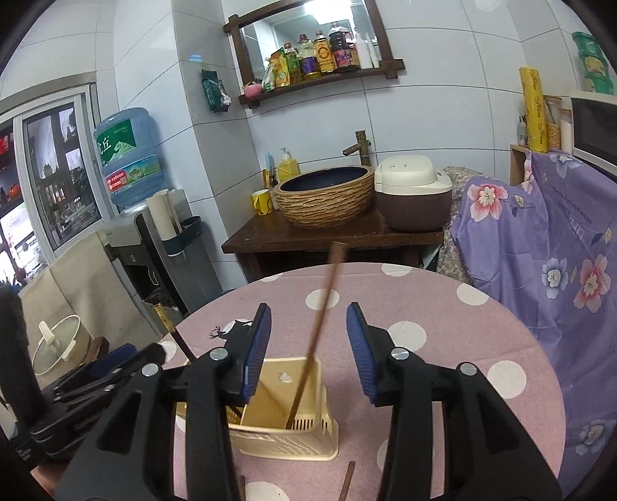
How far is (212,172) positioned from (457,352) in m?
0.949

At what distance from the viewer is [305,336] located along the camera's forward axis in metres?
0.406

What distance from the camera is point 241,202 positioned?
1.025 m

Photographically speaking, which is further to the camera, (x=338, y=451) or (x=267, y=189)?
(x=267, y=189)

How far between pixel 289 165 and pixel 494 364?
106.1 centimetres

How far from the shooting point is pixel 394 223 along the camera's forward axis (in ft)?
2.144

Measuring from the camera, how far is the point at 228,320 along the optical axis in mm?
486

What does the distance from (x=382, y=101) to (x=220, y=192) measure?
79.3 centimetres

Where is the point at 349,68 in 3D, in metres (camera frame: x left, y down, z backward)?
(-0.160, -0.708, -0.720)

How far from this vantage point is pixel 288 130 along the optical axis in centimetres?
103.5

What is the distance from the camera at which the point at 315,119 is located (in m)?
0.977

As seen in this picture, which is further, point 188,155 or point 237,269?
point 237,269

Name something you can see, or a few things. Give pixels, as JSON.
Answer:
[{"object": "cream plastic utensil holder", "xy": [285, 424]}, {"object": "brown chopstick", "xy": [318, 332]}]

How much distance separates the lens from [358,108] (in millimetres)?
898

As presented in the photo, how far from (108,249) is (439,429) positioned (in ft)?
4.075

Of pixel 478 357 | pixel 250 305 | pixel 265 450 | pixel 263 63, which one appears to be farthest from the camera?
pixel 263 63

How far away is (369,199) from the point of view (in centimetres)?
77.1

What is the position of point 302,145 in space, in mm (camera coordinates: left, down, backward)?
(33, -494, -1054)
